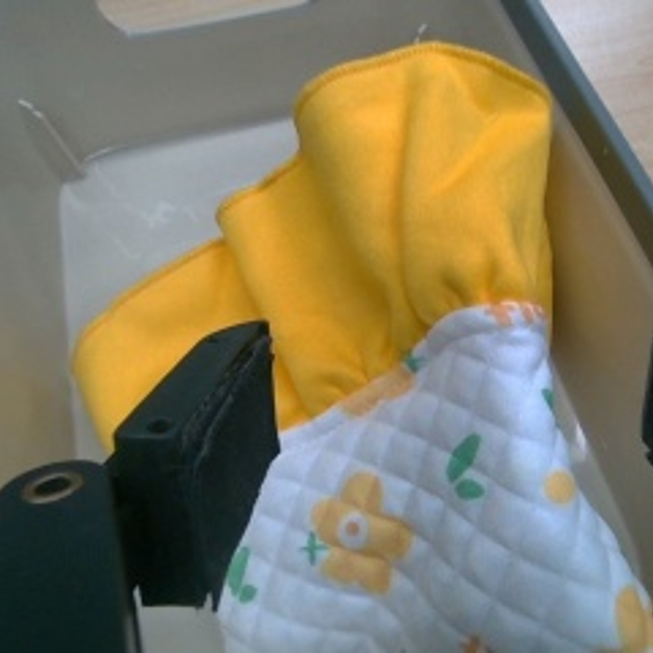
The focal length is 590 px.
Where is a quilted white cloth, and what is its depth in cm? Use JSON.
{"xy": [431, 542], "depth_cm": 14.0}
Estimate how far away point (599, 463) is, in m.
0.202
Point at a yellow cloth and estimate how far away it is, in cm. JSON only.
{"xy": [384, 235], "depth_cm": 14.8}
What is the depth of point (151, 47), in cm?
22.8
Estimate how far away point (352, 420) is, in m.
0.164
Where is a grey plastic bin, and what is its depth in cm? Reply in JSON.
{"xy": [28, 104], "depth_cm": 22.3}
